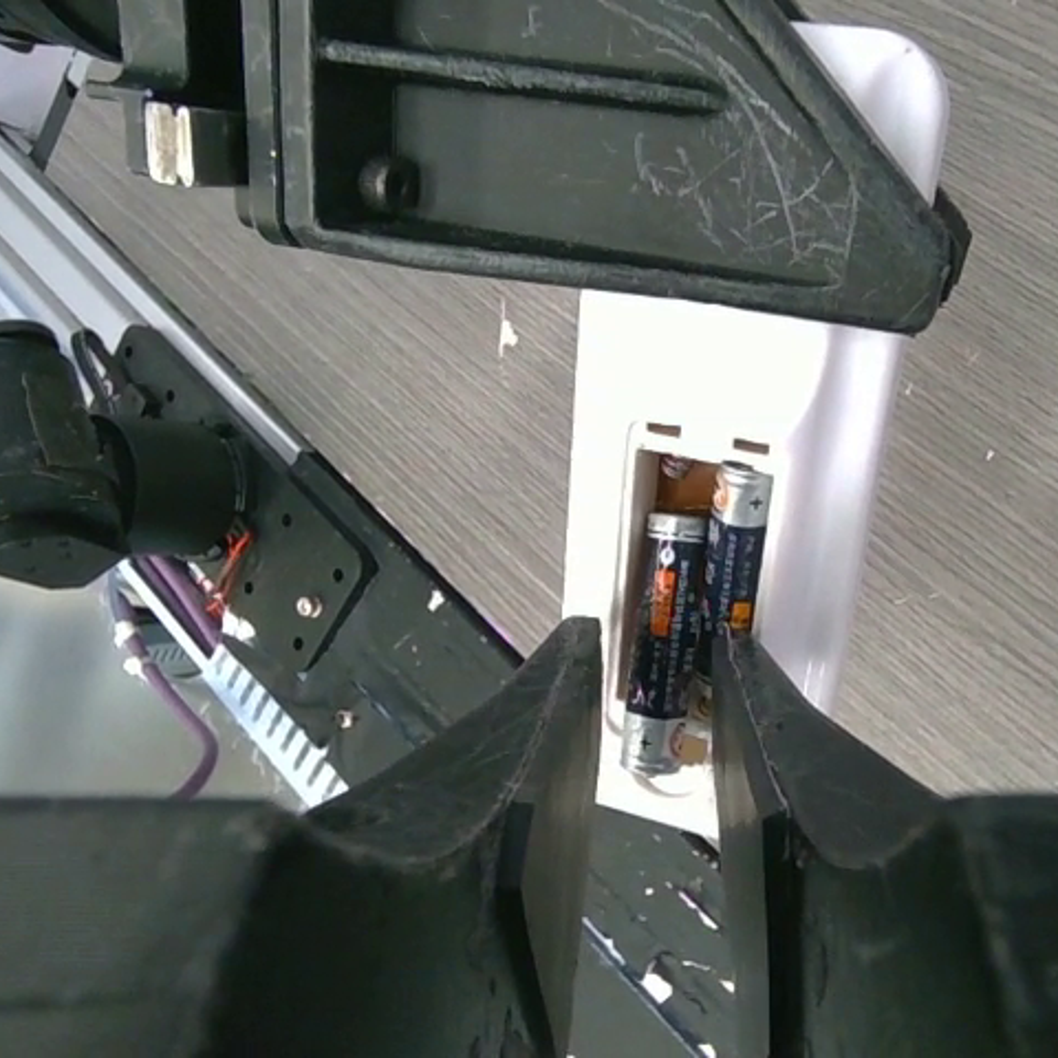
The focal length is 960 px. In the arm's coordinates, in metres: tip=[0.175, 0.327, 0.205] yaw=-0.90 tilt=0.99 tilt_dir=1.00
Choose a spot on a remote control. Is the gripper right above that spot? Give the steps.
Remote control: at (854, 474)
Where the gripper would land: (659, 638)
Gap right in the image ≈ 0.031 m
Gap up in the image ≈ 0.026 m
Image right, in the arm's axes = (cos(yaw), sin(yaw)) = (cos(-0.90), sin(-0.90)) = (0.622, -0.783)
Image up, in the arm's axes = (-sin(yaw), cos(yaw)) = (0.783, 0.622)
Move = gap right · image right + gap up · image up = 0.031 · (0.622, -0.783) + 0.026 · (0.783, 0.622) = (0.040, -0.008) m
Target = tip + move = (0.175, 0.327) + (0.040, -0.008) = (0.215, 0.319) m
Length of the move = √(0.040² + (-0.008)²) = 0.041 m
Lined up (within 0.02 m)? 0.041 ≥ 0.02, so no
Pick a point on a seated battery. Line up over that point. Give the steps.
Seated battery: at (668, 578)
Where the gripper would land: (659, 638)
Gap right in the image ≈ 0.002 m
Gap up in the image ≈ 0.010 m
Image right, in the arm's axes = (cos(yaw), sin(yaw)) = (cos(-0.90), sin(-0.90)) = (0.622, -0.783)
Image up, in the arm's axes = (-sin(yaw), cos(yaw)) = (0.783, 0.622)
Move = gap right · image right + gap up · image up = 0.002 · (0.622, -0.783) + 0.010 · (0.783, 0.622) = (0.009, 0.005) m
Target = tip + move = (0.175, 0.327) + (0.009, 0.005) = (0.184, 0.332) m
Length of the move = √(0.009² + 0.005²) = 0.010 m
Lined up before the move (within 0.02 m)? 0.010 < 0.02, so yes
